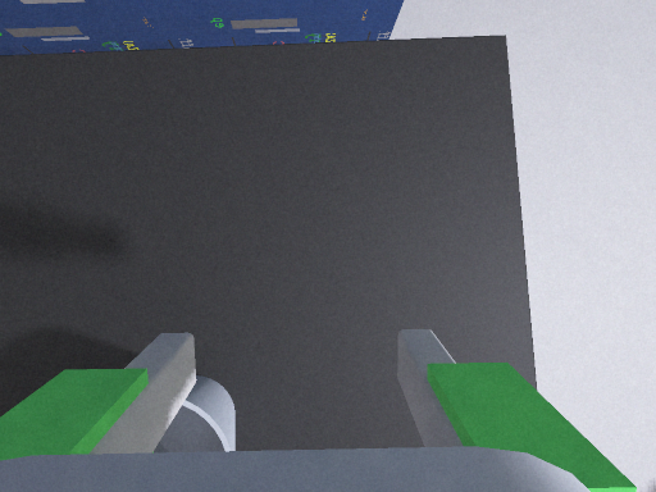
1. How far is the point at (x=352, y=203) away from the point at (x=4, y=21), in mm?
Looks like 677 millimeters.
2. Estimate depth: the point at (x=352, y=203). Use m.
Depth: 0.328 meters.
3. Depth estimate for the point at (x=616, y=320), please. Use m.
That's 1.280 meters.
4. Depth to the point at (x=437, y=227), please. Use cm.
33.1 centimeters from the camera.
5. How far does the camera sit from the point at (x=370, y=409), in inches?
Approximately 12.7 inches.
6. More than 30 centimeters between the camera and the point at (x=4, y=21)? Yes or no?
yes
